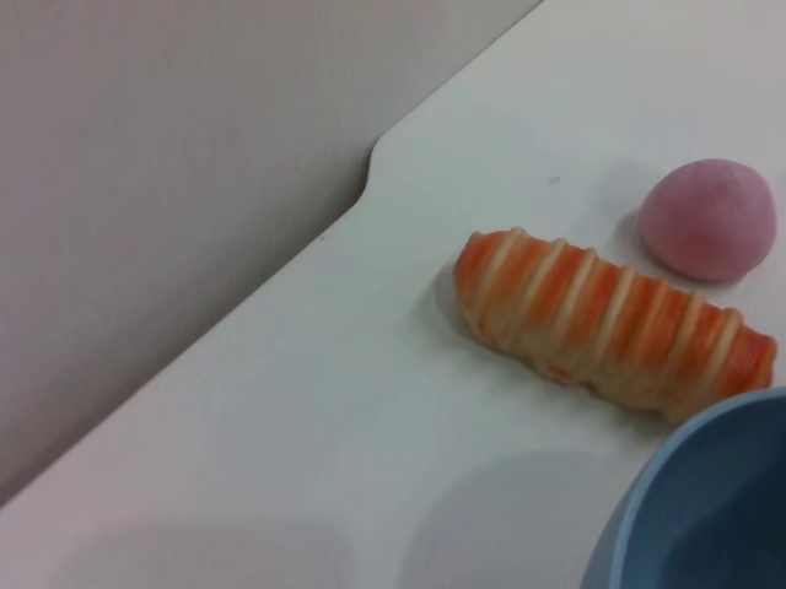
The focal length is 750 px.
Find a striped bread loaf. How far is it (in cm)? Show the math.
Position in the image: (614, 322)
Edges: (587, 386), (634, 270)
Size in the image = sqrt((634 - 587)**2 + (386 - 270)**2) = 125 px
True size ~ 5.6 cm
Depth = focal length * true size / size in the image = 750 * 5.6 / 125 = 33.6 cm
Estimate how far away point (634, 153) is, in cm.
44.7
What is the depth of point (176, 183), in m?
0.322
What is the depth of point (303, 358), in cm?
34.8
